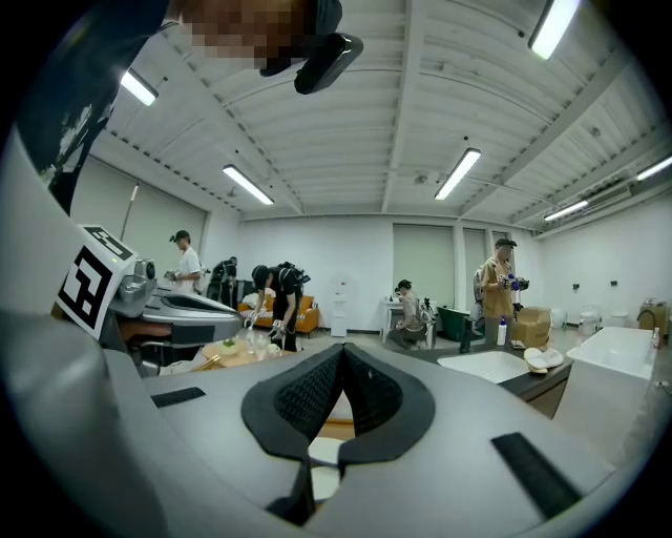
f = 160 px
Where in the image can you see the orange sofa?

[301, 314]

